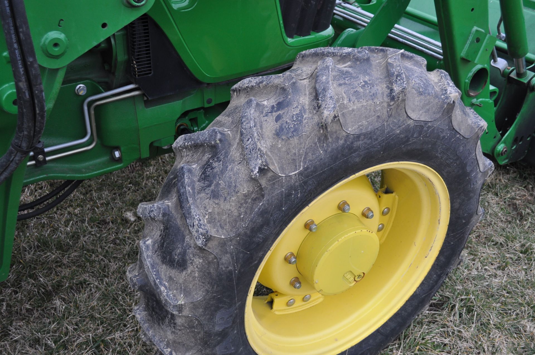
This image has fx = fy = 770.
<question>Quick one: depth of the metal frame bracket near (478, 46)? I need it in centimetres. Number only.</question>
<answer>229.2</answer>
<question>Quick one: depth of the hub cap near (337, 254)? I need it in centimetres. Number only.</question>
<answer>211.4</answer>
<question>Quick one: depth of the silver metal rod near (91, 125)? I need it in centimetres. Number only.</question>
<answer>212.8</answer>
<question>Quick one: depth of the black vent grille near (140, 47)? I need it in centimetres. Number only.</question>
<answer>202.1</answer>
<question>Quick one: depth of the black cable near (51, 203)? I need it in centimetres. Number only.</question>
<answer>232.8</answer>
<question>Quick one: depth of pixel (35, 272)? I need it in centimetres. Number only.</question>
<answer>265.3</answer>
